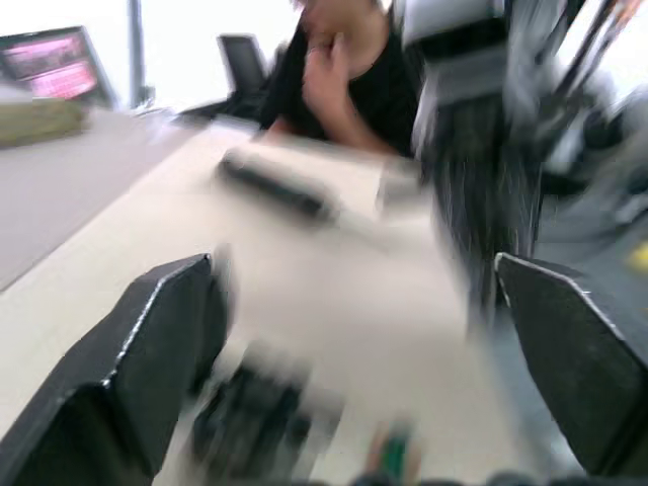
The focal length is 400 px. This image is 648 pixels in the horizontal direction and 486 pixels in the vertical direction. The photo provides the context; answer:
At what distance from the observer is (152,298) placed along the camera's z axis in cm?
6.9

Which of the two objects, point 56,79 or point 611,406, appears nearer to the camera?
point 611,406

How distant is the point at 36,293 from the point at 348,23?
775mm

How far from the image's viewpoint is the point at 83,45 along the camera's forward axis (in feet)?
3.04

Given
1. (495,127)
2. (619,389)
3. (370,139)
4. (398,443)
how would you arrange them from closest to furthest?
(619,389), (495,127), (398,443), (370,139)

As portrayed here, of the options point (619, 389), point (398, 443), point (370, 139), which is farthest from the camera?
point (370, 139)

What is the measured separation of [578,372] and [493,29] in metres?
0.16

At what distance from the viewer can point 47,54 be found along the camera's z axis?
84.1 cm

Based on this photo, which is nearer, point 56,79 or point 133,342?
point 133,342

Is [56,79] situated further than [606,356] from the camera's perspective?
Yes

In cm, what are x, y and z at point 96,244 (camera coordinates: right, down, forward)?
(-21.8, 0.3, 38.0)

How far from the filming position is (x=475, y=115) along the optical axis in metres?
0.18

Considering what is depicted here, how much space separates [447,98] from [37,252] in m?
0.36

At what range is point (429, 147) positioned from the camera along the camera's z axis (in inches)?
7.77

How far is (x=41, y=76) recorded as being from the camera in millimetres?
834

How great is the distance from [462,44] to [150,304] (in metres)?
0.18

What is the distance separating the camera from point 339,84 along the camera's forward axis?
0.84 metres

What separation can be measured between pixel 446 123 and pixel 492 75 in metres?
0.03

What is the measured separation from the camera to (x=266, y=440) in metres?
0.19

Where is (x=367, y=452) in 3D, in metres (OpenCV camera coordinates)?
(0.026, 0.130, 0.245)

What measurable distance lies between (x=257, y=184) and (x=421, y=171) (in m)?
0.33

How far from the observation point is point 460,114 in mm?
186

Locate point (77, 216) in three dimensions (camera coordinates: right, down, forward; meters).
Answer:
(-0.258, -0.026, 0.414)
